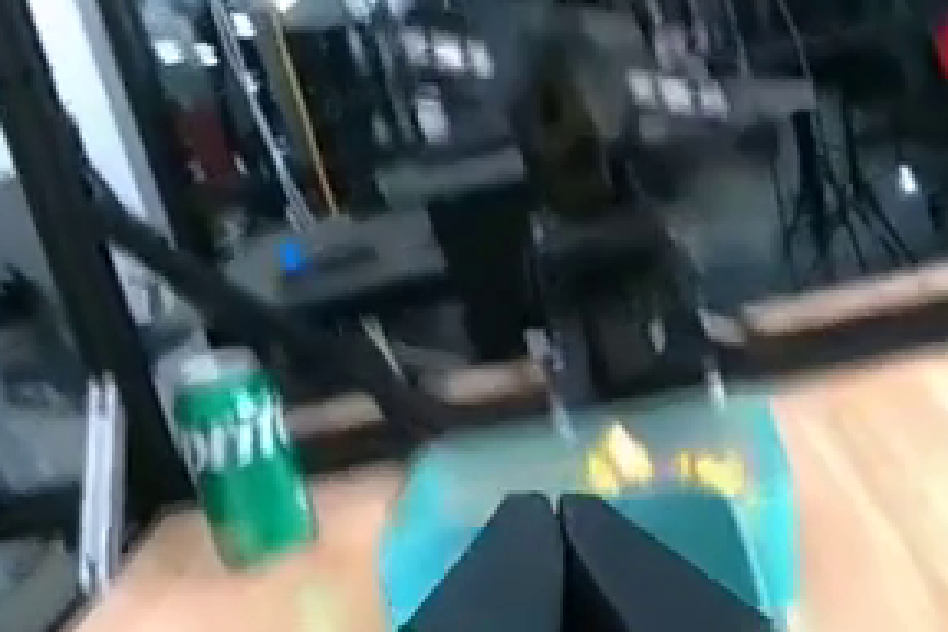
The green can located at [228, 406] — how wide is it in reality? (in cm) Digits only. 5.8
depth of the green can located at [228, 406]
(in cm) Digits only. 62.8
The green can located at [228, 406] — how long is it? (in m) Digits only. 0.132
